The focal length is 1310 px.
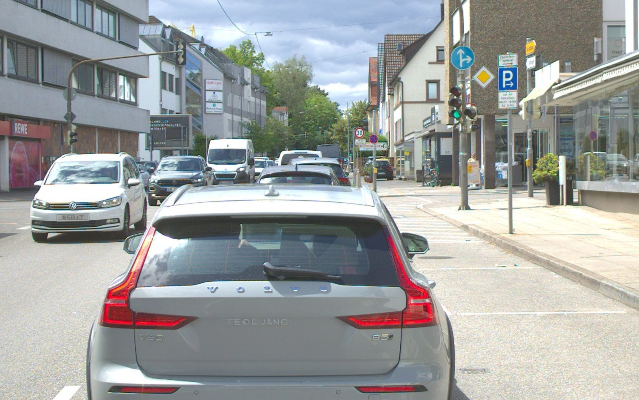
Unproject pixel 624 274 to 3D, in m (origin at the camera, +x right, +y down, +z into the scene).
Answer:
(3.79, 0.91, 16.26)

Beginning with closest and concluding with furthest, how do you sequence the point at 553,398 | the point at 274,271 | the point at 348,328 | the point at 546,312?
1. the point at 348,328
2. the point at 274,271
3. the point at 553,398
4. the point at 546,312

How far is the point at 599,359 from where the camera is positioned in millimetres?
10601

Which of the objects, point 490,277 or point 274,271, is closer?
point 274,271

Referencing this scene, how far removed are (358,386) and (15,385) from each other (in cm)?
442

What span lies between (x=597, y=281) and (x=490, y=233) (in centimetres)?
894

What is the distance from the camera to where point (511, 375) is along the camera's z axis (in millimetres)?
9911

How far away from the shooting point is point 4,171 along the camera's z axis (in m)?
60.3

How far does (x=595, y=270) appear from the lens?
1700cm

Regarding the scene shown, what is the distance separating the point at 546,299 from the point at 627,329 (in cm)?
262

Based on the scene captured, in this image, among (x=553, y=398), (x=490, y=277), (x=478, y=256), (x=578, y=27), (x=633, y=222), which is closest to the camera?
(x=553, y=398)

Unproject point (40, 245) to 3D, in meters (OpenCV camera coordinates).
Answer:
(-5.07, 0.83, 23.86)

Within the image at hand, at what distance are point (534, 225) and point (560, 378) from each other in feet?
54.1

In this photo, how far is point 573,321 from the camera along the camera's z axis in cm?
1303

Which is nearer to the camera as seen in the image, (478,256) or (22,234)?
(478,256)

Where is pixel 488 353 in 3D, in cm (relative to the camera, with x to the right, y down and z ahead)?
(143, 129, 1109)

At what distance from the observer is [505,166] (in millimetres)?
50870

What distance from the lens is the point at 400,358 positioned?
5.90 metres

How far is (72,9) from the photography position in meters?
68.4

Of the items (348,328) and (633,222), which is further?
(633,222)

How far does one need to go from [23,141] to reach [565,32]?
25.9 meters

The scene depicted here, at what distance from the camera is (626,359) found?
1065cm

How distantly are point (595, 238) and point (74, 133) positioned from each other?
42116mm
